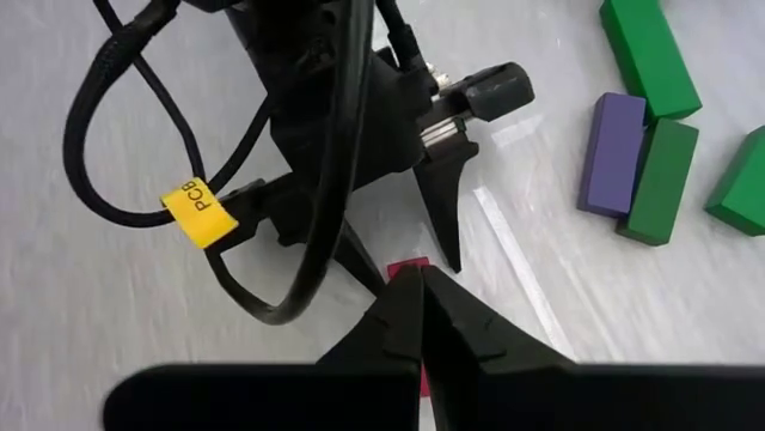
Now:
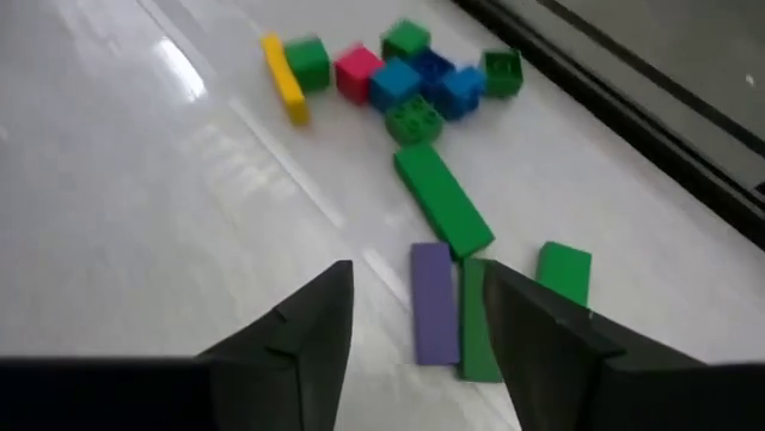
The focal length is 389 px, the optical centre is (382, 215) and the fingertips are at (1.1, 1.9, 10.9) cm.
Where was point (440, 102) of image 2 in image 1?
out of view
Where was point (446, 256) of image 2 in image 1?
[640, 112]
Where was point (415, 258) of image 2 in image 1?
[605, 106]
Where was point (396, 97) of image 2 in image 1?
out of view
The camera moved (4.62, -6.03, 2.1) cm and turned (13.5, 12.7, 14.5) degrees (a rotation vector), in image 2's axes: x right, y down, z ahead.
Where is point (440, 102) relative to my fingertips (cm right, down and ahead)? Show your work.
Match in image 1: out of view, so can't triangulate
Depth by eye ≈ 30.8 cm
Right of the camera = (x − centre x) × depth ÷ focal length = (440 − 382) × 30.8 ÷ 389 = 4.6 cm
Down from the camera = (y − centre y) × depth ÷ focal length = (102 − 215) × 30.8 ÷ 389 = -8.9 cm
Offset = (right, down, depth) − fingertips = (4.6, -8.9, 30.8) − (1.1, 1.9, 10.9) = (3.5, -10.8, 19.9) cm
Is that point where the fingertips would close? no
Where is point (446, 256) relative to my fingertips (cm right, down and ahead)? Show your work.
Match in image 1: (640, 112)
Lens distortion: small
Without the rotation = (640, 112) rotated by (-13.5, -12.7, -14.5) degrees = (505, 169)
Shift in y = 169 − 256 = -87 px
Pixels from centre = 169 − 215 = -46 px
Depth = (focal length × move down − pixels from centre × move ahead) ÷ shift = (389 × (-6.03) − (-46) × 2.1) ÷ (-87) = (-2345.67 − (-96.6)) ÷ (-87) = -2249.07 ÷ (-87) = 25.9 cm
Right of the camera = (x − centre x) × depth ÷ focal length = (446 − 382) × 25.9 ÷ 389 = 4.3 cm
Down from the camera = (y − centre y) × depth ÷ focal length = (256 − 215) × 25.9 ÷ 389 = 2.7 cm
Offset = (right, down, depth) − fingertips = (4.3, 2.7, 25.9) − (1.1, 1.9, 10.9) = (3.2, 0.8, 15.0) cm
Is that point where the fingertips would close? no
